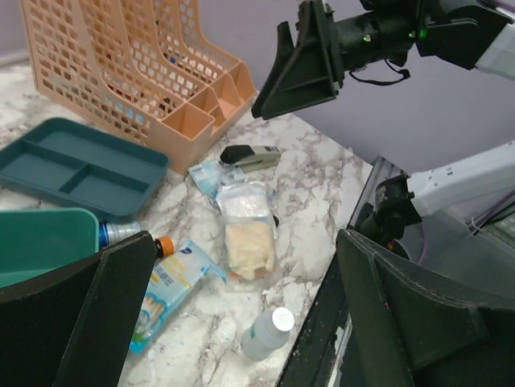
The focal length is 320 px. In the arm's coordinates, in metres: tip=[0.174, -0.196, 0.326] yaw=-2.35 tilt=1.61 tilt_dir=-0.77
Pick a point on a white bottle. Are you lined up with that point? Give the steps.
White bottle: pixel (267, 334)
Where the gripper would land, going straight down: (162, 383)
Error right in the image ≈ 0.104 m
Error up in the image ≈ 0.042 m
Image right, in the arm's axes = (cos(yaw), sin(yaw)) = (cos(-2.35), sin(-2.35)) = (-0.703, -0.711)
Image up, in the arm's axes = (-sin(yaw), cos(yaw)) = (0.711, -0.703)
Move = error right · image right + error up · image up = 0.104 · (-0.703, -0.711) + 0.042 · (0.711, -0.703) = (-0.043, -0.103) m
Target = tip + move = (0.174, -0.196) + (-0.043, -0.103) = (0.131, -0.299) m
Distance to move = √((-0.043)² + (-0.103)²) = 0.112 m
Lined up (within 0.02 m)? 0.112 ≥ 0.02, so no
